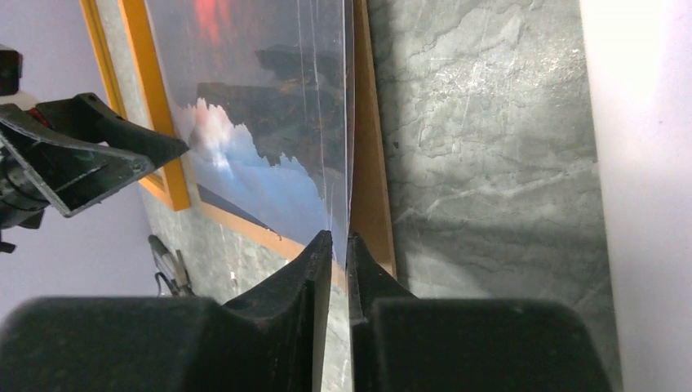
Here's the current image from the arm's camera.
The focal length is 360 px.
Tell me how much more distant point column 252, row 177 is than point column 250, row 16. Use meters.
=> 0.053
what depth is point column 317, row 309 at
Use meters.
=> 0.091
the depth at point column 336, row 279 (meters)?
=> 0.209
i need the depth for the board @ column 368, row 180
Use meters.
=> 0.159
what is distance of point column 224, row 189 to the camera
Use meters.
=> 0.319
From this vantage point, how far off is point column 35, row 222 (meters)?
=> 0.372
What distance is point column 74, row 258 from the camera at (meters)?
=> 0.730
